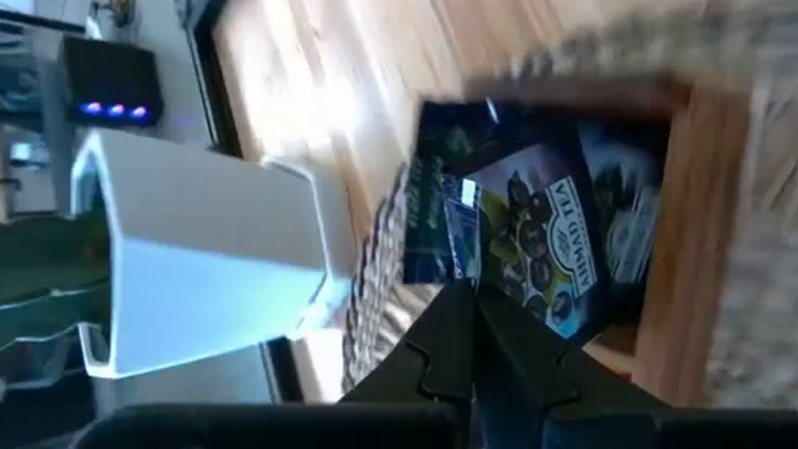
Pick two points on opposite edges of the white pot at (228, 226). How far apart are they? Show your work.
True size ≈ 13.3 cm
Opposite edges: (111, 253), (350, 238)
Size in the image = √((350 − 111)² + (253 − 238)²) = 239 px
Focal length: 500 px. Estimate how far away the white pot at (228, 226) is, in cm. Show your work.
Distance = focal length × true size / size in the image = 500 × 13.3 / 239 = 27.8 cm
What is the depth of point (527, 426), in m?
0.067
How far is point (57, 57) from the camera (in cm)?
329.2
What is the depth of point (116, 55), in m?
3.164
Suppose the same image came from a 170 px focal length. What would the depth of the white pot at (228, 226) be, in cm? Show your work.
Distance = focal length × true size / size in the image = 170 × 13.3 / 239 = 9.5 cm
